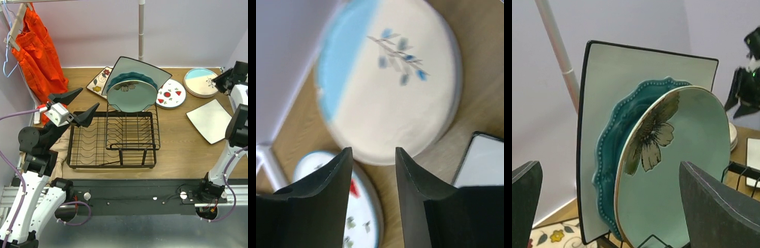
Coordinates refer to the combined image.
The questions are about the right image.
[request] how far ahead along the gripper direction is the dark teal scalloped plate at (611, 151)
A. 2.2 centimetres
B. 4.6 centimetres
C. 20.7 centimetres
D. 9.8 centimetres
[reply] D
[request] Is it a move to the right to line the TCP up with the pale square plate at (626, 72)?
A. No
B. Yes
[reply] B
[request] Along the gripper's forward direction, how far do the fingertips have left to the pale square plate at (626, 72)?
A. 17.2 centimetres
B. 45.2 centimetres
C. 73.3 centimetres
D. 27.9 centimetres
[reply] A
